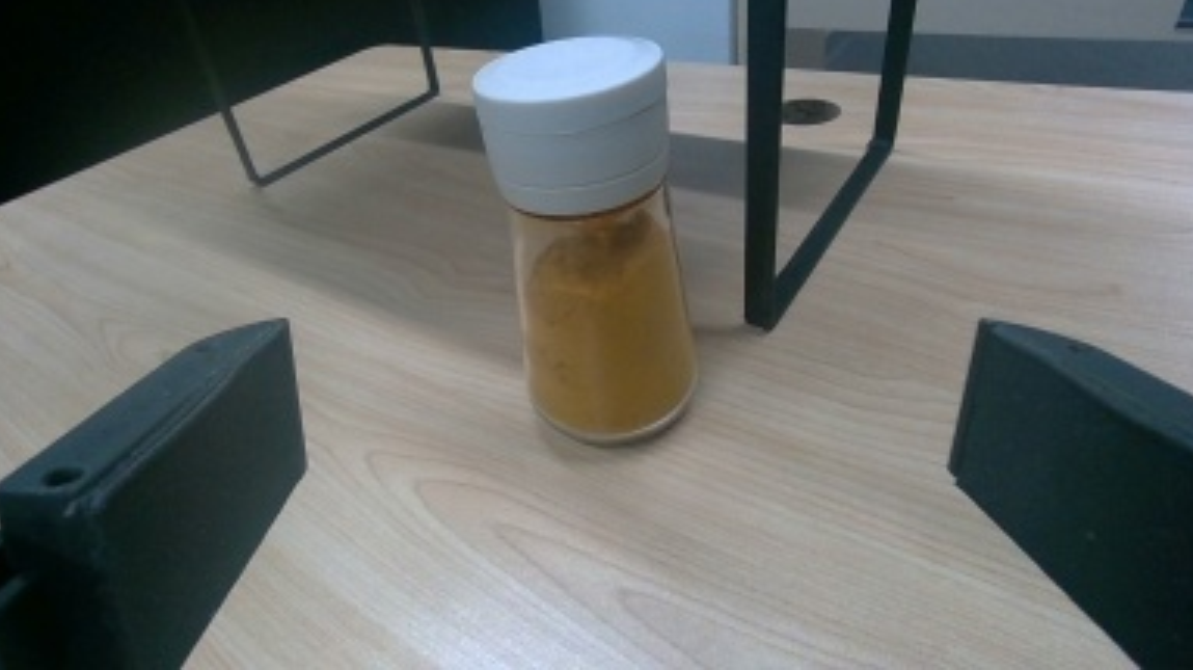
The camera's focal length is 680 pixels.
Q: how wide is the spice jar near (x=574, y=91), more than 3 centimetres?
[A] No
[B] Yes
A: B
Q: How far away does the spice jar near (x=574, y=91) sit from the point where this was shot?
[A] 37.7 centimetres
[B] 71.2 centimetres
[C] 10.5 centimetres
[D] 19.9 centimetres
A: D
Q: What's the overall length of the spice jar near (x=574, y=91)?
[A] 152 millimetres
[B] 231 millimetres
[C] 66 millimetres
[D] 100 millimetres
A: A
